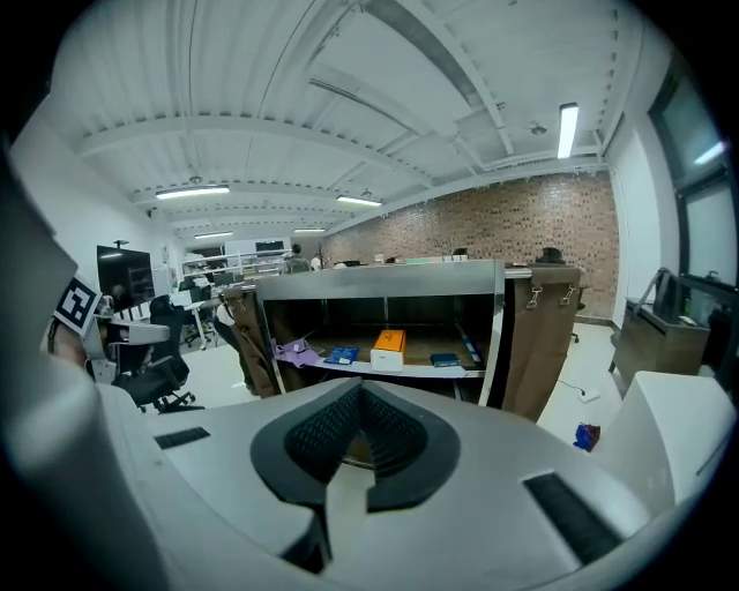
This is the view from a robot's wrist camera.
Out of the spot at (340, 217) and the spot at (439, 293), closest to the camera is the spot at (439, 293).
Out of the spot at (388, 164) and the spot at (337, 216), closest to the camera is the spot at (388, 164).
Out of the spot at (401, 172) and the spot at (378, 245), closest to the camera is the spot at (401, 172).
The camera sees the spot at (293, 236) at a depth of 4.49 m.
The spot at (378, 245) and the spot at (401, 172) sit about 1.97 m from each other.
